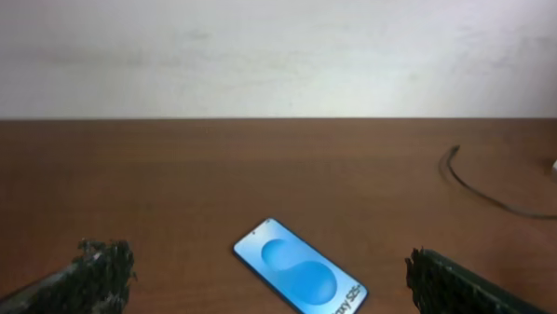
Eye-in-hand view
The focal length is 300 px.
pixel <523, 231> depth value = 44.8 centimetres
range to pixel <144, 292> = 33.3 centimetres
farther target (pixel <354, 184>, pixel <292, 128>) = Pixel <292, 128>
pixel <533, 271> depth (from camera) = 39.2 centimetres
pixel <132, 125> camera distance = 60.1 centimetres
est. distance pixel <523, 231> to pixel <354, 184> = 25.3 centimetres
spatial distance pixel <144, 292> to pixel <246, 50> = 43.4 centimetres
